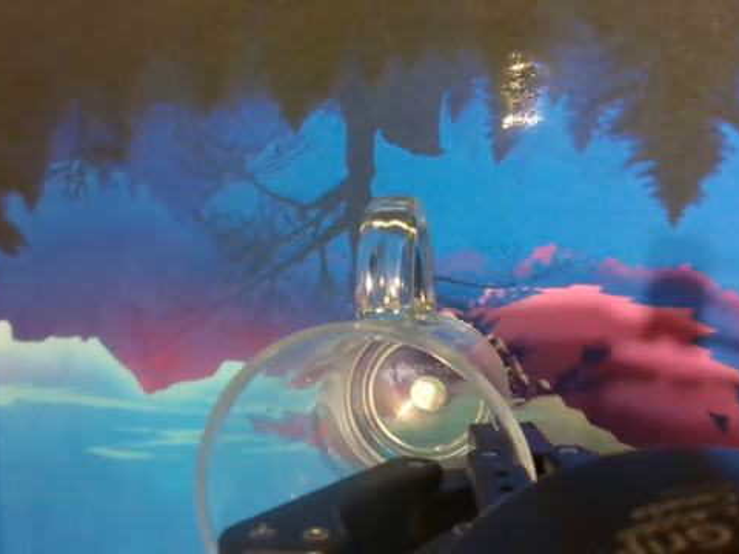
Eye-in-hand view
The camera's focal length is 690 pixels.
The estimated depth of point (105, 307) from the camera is 397 mm.
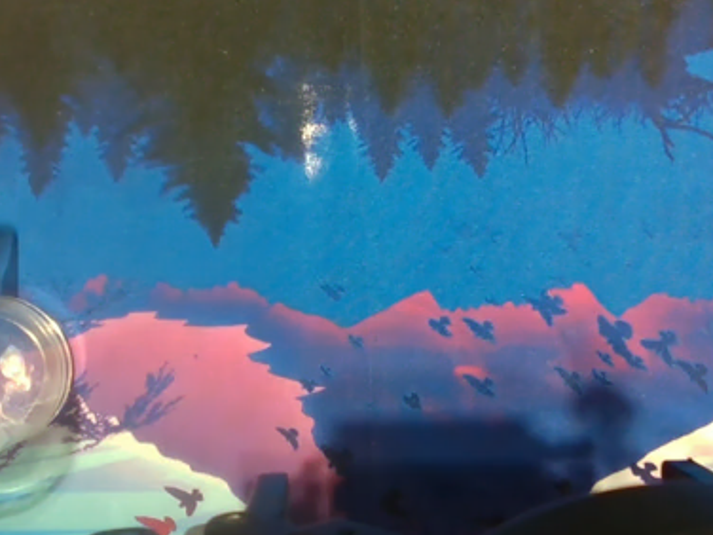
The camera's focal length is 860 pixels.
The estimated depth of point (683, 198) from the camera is 430 mm.
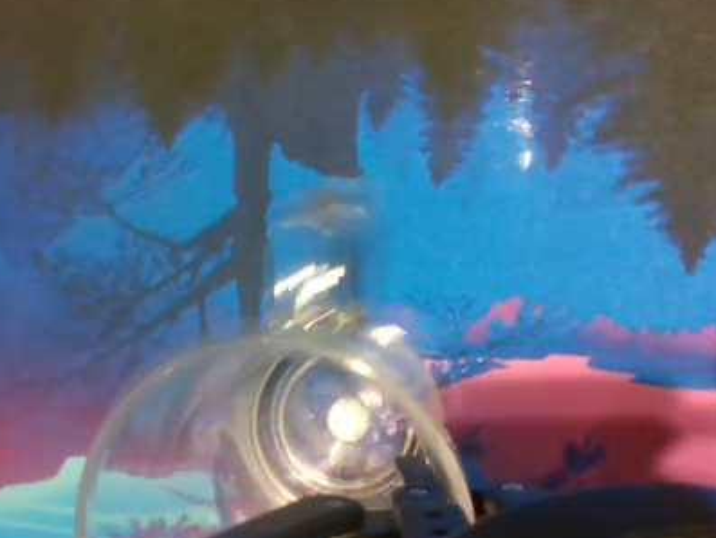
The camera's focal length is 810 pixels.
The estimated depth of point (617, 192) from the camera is 294 mm.
